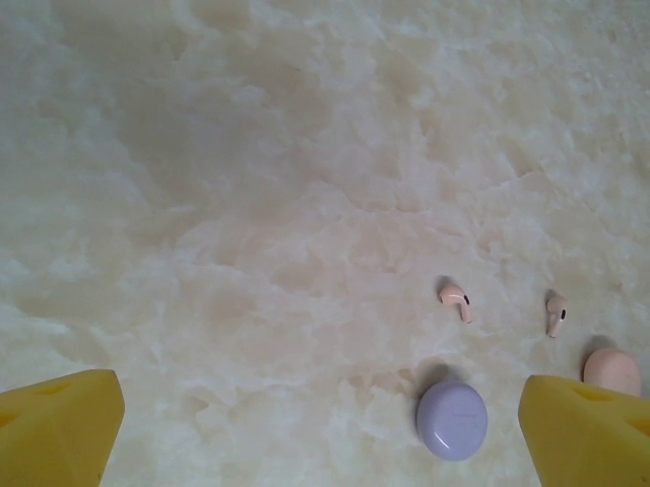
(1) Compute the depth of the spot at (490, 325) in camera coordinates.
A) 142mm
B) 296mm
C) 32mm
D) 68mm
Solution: B
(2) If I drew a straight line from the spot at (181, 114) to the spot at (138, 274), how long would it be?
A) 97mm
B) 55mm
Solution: A
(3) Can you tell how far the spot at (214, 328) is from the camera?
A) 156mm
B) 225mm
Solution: B
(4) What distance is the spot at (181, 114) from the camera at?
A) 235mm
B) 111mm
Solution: A
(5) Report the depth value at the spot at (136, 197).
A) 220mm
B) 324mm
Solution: A
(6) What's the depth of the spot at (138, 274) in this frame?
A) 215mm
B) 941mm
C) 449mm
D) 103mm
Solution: A
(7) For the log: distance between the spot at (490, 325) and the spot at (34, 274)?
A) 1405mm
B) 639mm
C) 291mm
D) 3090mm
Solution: C
